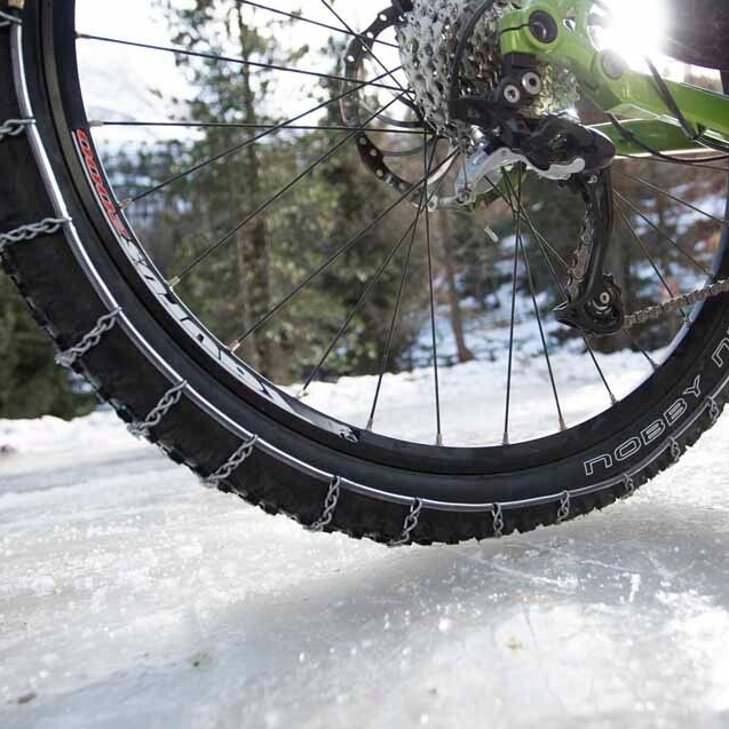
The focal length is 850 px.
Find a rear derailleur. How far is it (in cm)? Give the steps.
Location: (562, 166)
Endpoints: (505, 64), (618, 331)
Apparent span = sqrt((618 - 505)**2 + (331 - 64)**2) = 290 px
True span ~ 19.9 cm
Distance = focal length * true span / apparent span = 850 * 19.9 / 290 = 58.3 cm
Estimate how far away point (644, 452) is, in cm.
62.1
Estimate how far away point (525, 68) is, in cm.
58.5
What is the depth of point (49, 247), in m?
0.47
